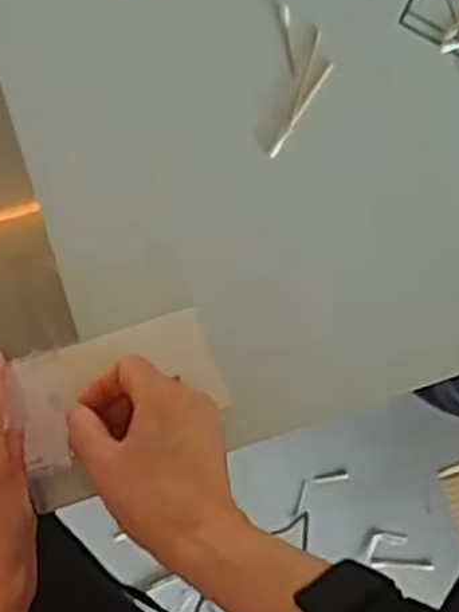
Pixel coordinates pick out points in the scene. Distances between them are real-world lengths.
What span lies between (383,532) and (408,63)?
0.592 meters

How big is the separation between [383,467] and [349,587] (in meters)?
0.627

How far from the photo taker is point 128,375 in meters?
0.463

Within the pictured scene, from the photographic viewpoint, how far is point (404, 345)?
53.9cm

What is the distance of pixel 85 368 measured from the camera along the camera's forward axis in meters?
0.501

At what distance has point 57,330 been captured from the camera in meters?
0.504

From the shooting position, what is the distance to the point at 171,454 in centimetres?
42.6

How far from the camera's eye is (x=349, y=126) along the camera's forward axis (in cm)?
54.0

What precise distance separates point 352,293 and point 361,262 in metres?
0.019

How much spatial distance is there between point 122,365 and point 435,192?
0.218 m

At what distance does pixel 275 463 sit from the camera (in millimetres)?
972

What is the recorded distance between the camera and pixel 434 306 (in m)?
0.540

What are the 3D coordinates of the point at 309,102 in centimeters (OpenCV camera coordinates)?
(4.7, -12.1, 53.6)

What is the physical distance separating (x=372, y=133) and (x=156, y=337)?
178 mm

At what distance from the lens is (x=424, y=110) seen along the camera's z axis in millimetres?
545

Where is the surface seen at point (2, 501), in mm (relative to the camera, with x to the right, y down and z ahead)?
(-110, 95, 422)

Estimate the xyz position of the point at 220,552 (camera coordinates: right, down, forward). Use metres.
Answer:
(-0.004, 0.109, 0.392)
